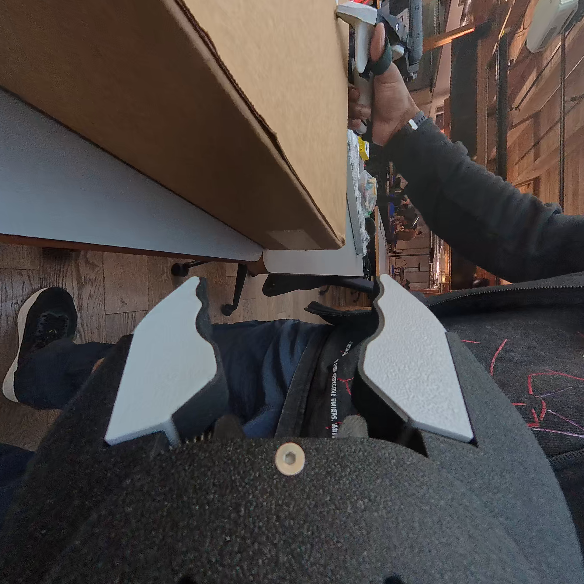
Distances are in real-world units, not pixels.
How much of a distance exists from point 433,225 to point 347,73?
28.8cm

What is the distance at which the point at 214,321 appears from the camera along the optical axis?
135.4 cm

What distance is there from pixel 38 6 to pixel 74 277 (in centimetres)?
92.4

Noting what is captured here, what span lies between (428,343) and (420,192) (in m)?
0.444

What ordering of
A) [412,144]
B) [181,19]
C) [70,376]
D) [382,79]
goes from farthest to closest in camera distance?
[70,376], [412,144], [382,79], [181,19]

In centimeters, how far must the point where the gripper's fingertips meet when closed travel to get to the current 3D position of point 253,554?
11.7

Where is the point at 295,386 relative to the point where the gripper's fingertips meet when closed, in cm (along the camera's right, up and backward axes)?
(0.5, -12.5, -15.5)

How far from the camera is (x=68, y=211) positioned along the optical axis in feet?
0.485

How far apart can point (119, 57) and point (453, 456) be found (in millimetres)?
167

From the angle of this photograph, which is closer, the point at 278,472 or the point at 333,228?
the point at 278,472

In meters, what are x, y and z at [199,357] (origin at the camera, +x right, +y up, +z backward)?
(-0.029, -0.021, -0.077)

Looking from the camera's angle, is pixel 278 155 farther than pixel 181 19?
Yes

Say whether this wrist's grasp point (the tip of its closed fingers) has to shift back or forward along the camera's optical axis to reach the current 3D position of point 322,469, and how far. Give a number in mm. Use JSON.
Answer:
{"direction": "back", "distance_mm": 96}

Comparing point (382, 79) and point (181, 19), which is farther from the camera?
point (382, 79)

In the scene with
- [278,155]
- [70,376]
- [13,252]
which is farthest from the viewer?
[13,252]

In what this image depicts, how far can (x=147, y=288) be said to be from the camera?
39.39 inches

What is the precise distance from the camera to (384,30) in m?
0.328

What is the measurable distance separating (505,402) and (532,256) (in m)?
0.454

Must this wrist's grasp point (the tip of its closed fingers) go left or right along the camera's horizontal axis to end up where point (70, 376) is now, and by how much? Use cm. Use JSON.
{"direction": "left", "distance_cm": 54.5}

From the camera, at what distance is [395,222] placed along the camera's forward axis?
493.1cm

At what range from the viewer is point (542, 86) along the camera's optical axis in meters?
4.206

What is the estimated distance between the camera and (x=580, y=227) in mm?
347

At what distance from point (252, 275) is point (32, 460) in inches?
64.87

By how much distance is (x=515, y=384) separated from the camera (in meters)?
0.203

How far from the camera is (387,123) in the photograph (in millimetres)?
402

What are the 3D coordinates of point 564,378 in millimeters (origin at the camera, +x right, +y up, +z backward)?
(217, -69, -196)

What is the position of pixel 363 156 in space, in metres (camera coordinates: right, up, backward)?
(0.380, 0.721, -1.301)
